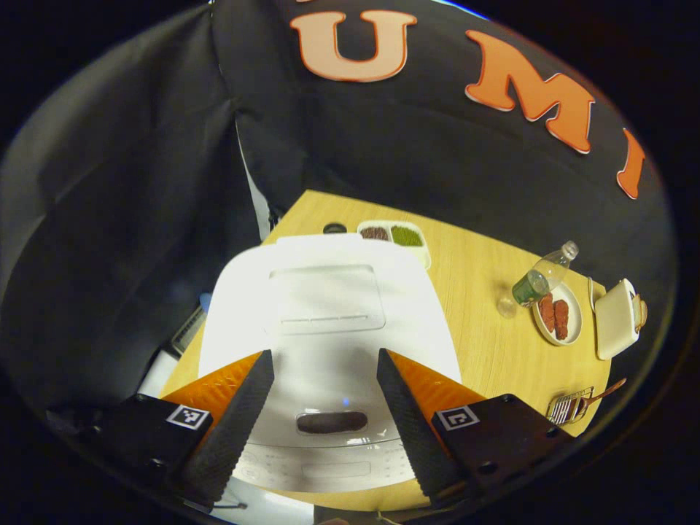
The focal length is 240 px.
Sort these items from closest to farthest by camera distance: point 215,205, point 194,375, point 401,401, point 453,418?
1. point 453,418
2. point 401,401
3. point 194,375
4. point 215,205

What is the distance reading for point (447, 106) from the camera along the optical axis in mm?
362

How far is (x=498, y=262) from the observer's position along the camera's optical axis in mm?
503

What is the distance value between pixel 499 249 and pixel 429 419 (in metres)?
0.603

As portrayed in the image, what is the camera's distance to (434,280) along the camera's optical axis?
46.2 cm

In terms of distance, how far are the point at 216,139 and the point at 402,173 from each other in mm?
605

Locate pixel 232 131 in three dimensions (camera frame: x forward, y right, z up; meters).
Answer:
(0.623, -0.395, 0.530)

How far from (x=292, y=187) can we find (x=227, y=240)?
0.373m

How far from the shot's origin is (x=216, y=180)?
66.8cm

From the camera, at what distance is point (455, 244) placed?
0.535m

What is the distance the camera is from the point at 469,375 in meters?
0.321

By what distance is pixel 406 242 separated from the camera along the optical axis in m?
0.526

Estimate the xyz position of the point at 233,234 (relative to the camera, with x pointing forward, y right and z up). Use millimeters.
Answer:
(906, -496, 140)

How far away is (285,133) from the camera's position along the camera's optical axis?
2.162 ft

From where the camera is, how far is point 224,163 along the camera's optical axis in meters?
0.668

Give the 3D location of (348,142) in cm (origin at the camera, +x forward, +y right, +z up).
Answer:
(57.0, 0.5, 37.8)

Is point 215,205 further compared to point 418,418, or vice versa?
point 215,205

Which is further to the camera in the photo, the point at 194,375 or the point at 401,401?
the point at 194,375

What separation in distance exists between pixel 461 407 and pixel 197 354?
427mm

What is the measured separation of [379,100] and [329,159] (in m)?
0.280

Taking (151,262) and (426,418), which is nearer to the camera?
(426,418)

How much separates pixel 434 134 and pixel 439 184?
0.150 m

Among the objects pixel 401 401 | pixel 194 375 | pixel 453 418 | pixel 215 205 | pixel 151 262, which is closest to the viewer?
pixel 453 418
